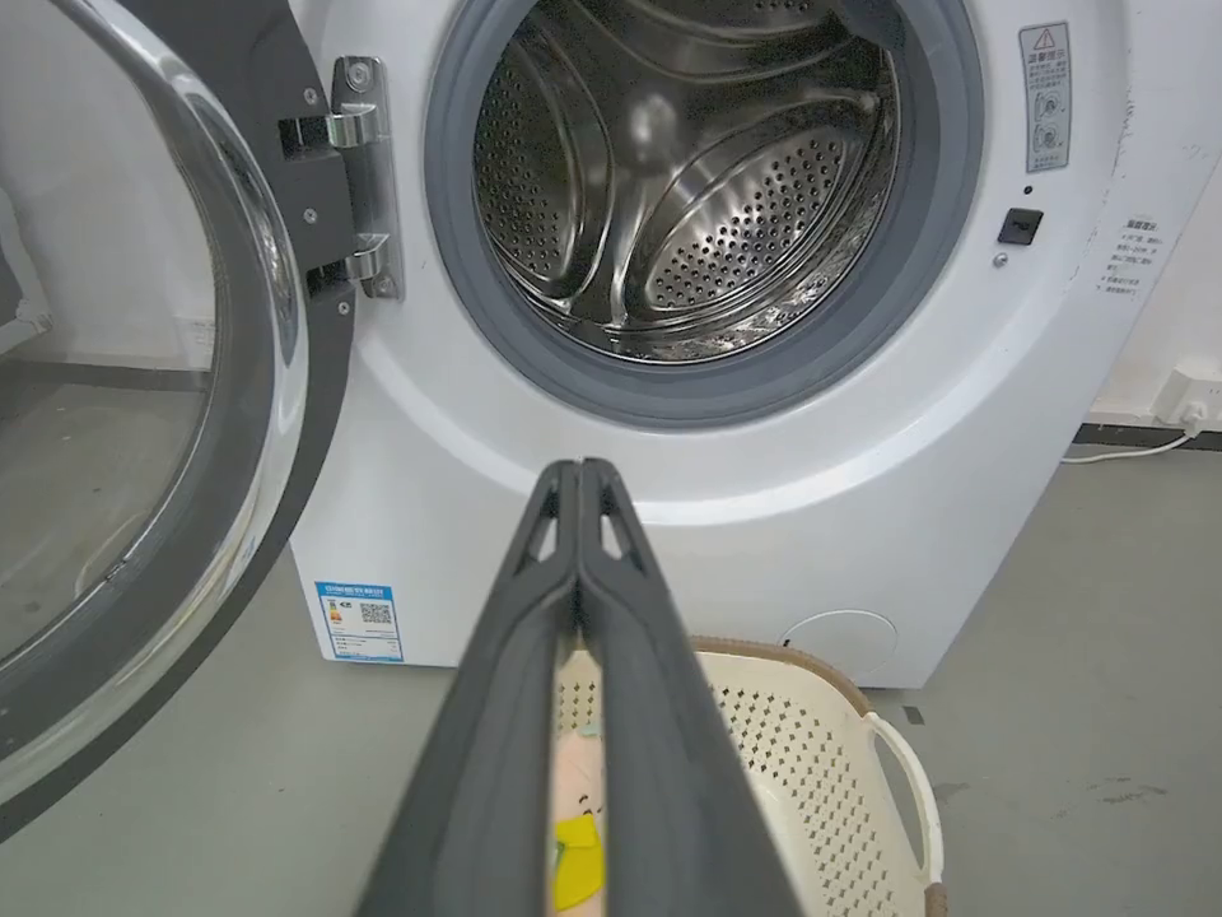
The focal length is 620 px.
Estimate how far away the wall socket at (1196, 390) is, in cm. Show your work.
Actual size ≈ 10.4 cm
Edge pixels: (1176, 426), (1209, 370)
Size in pixels = √((1209 − 1176)² + (426 − 370)²) = 65 px
Distance = focal length × actual size ÷ size in pixels = 620 × 10.4 ÷ 65 = 99.2 cm
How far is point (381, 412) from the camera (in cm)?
45.2
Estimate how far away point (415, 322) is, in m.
0.435
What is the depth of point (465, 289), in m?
0.420
